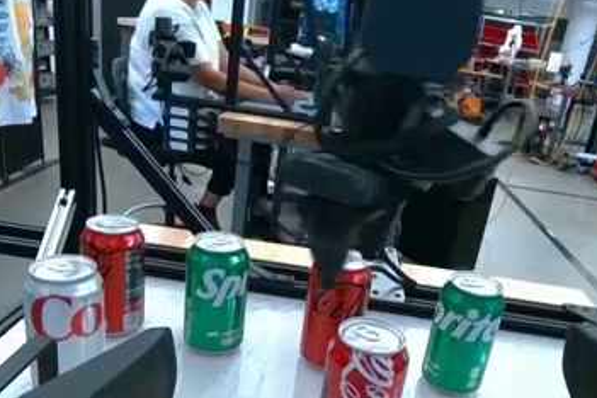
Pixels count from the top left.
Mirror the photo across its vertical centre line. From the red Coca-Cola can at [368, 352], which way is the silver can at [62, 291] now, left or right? right
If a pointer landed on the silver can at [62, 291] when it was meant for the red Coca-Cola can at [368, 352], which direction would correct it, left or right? right
